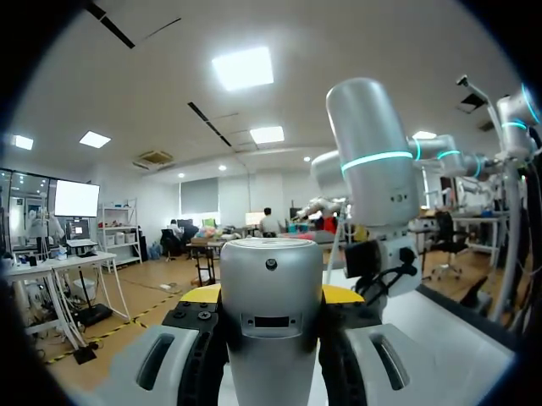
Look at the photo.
more distant of the surface at (x=208, y=115) / the silver probe at (x=271, y=271): surface at (x=208, y=115)
the surface at (x=168, y=128) camera depth (feet): 8.0
the surface at (x=235, y=73) range from camera (feet): 4.9
